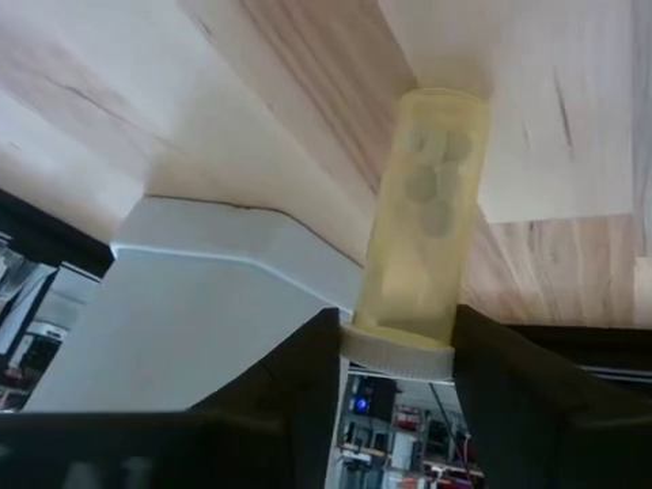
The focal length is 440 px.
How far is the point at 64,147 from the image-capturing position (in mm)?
182

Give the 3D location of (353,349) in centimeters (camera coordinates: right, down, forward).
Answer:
(0.6, 2.2, 9.2)

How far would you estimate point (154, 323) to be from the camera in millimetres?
178

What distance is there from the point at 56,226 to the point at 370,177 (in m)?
0.200

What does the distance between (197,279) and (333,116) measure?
0.095 metres

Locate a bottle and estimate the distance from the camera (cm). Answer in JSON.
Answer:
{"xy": [425, 216], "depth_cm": 9.8}

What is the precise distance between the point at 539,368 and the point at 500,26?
0.068 meters

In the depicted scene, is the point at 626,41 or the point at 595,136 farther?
the point at 595,136

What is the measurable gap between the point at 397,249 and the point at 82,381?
5.66 inches

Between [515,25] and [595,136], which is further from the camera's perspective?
[595,136]

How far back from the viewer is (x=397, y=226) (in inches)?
3.90

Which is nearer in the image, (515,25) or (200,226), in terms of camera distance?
(515,25)

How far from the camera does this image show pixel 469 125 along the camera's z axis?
4.09 inches

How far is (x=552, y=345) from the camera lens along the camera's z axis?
0.752ft

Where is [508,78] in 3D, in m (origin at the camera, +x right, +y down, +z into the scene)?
(0.042, -0.039, 0.100)

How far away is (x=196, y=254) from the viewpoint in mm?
188

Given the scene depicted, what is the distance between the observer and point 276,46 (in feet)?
0.358

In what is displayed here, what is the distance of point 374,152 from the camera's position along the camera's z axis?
13.7 cm
